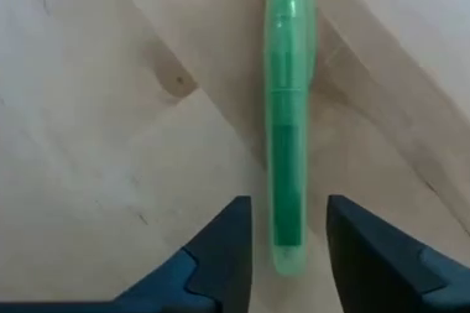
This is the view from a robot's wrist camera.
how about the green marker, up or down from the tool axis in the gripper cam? Up.
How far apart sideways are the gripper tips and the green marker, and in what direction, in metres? Left: 0.003 meters.
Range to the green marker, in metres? 0.116 meters.
